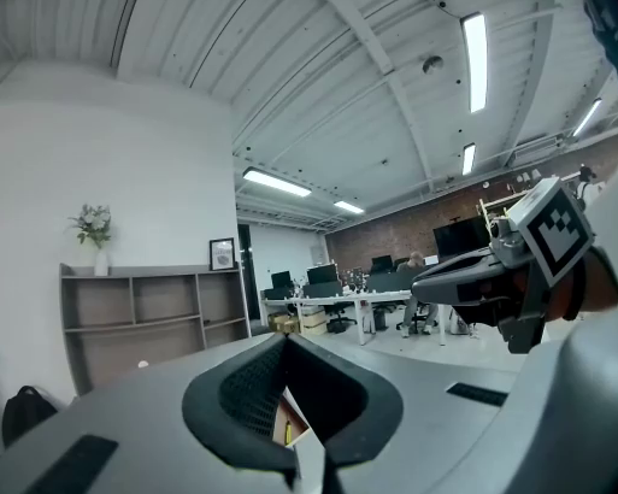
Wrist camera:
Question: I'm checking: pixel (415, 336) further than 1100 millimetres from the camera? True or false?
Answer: True.

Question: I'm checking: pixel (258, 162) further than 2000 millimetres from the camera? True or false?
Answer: True.

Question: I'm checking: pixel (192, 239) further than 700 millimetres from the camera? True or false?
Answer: True.

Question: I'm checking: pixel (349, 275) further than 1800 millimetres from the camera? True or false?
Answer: True.

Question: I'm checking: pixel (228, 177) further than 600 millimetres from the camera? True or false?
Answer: True.

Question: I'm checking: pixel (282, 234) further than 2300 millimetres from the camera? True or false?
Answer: True.

